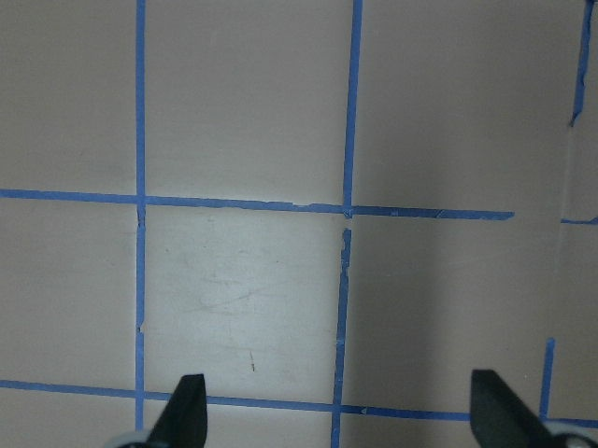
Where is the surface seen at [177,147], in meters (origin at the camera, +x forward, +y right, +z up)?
(0.499, -0.143, 0.091)

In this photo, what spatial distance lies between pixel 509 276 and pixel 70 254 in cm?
51.6

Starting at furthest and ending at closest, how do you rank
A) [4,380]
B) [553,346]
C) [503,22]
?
1. [4,380]
2. [553,346]
3. [503,22]

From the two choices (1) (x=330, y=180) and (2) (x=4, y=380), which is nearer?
(1) (x=330, y=180)

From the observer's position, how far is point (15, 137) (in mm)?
508

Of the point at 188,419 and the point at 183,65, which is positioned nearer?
the point at 188,419

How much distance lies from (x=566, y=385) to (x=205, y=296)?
0.437 m

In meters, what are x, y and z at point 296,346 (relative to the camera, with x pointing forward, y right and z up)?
(0.517, -0.006, -0.144)

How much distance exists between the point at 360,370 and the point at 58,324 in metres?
0.371

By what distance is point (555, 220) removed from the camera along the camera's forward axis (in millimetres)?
485

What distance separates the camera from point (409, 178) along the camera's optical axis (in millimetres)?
489

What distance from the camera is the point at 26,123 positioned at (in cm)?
50.6

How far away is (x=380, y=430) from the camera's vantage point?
1.712ft

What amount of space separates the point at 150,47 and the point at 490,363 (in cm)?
53.4

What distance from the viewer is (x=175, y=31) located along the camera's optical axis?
486 mm

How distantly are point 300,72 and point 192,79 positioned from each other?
4.84 inches

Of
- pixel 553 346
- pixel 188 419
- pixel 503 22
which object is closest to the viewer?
pixel 188 419

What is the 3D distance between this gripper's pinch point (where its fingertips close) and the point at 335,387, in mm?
385

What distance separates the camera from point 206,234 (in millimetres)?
508

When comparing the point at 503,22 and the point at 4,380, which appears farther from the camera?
the point at 4,380

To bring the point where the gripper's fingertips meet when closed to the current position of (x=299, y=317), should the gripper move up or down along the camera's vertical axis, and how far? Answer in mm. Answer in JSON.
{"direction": "down", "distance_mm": 52}

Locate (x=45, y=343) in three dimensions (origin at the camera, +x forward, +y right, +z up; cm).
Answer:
(53.3, -31.6, -14.6)

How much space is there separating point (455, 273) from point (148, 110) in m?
0.399

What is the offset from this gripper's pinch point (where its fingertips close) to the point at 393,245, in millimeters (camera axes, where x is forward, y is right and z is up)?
(338, 94, 34)

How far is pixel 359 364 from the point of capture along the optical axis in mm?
515

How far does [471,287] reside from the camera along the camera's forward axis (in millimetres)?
498

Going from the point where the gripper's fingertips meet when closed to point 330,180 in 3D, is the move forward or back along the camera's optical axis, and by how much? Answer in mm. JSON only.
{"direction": "forward", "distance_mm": 334}
